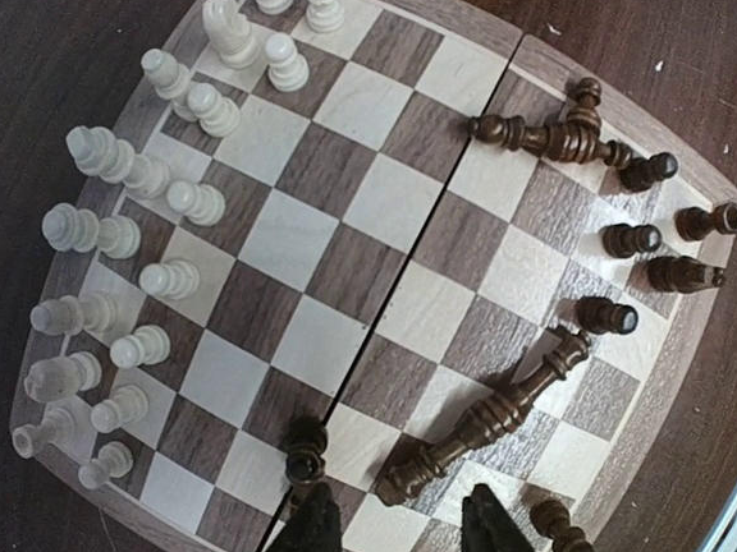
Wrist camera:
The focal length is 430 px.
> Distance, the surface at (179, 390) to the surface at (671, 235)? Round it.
approx. 9 inches
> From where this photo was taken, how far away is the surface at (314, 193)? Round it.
approx. 6 inches
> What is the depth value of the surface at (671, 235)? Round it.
approx. 6 inches
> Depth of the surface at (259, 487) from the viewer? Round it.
approx. 6 inches
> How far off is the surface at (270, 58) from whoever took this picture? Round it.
approx. 5 inches
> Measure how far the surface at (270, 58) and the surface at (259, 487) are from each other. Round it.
approx. 7 inches
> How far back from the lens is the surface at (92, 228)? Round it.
approx. 5 inches
